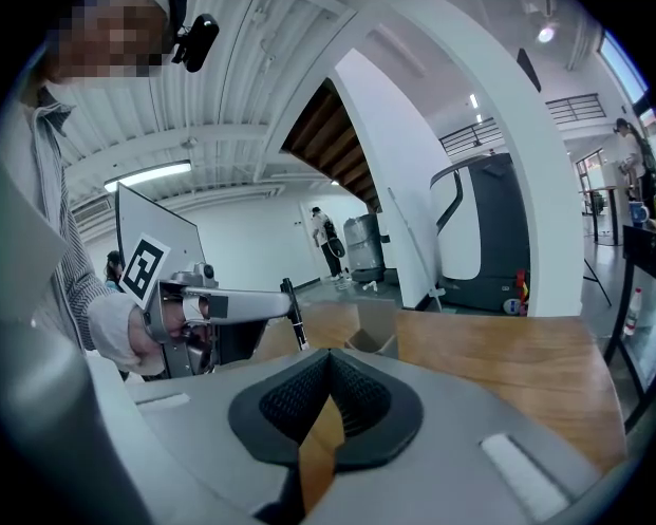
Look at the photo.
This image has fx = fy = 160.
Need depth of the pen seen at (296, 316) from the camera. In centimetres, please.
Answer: It's 15.0 centimetres away.
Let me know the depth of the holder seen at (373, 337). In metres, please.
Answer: Approximately 0.284 metres.
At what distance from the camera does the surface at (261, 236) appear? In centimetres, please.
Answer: I'd estimate 332.1 centimetres.
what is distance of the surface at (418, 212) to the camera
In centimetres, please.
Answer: It's about 128.8 centimetres away.
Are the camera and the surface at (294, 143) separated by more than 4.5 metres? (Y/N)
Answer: N.
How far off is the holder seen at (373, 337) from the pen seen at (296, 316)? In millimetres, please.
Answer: About 201 millimetres, straight-line.
